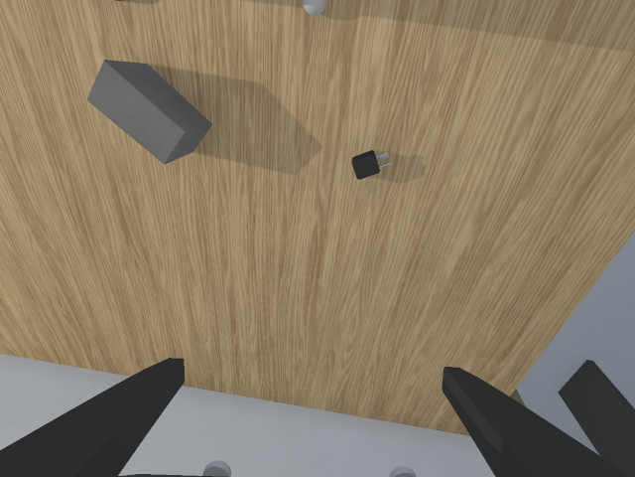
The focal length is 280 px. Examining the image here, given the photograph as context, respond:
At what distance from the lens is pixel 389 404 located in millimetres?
619

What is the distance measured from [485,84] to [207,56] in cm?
32.2

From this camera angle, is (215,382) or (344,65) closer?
(344,65)

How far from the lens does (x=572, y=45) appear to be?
0.290 meters

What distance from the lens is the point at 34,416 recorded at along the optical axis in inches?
22.96

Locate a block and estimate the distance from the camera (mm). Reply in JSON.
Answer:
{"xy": [148, 109], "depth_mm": 301}

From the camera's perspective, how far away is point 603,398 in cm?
144.0

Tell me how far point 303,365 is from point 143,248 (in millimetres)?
380

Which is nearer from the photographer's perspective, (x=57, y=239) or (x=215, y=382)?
(x=57, y=239)

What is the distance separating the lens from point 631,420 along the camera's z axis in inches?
51.32

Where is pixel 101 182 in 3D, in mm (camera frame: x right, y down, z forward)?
(-331, -86, 429)

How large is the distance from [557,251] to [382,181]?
0.899 feet

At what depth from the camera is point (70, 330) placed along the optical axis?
24.26 inches

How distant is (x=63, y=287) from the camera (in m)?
0.553

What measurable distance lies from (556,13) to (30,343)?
109.4 cm

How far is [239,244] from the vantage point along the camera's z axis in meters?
0.457

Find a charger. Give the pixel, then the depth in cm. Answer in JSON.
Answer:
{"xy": [368, 164], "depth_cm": 34.3}

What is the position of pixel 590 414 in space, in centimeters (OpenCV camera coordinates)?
(145.7, 93.9, 149.3)

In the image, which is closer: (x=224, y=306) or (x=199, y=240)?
(x=199, y=240)
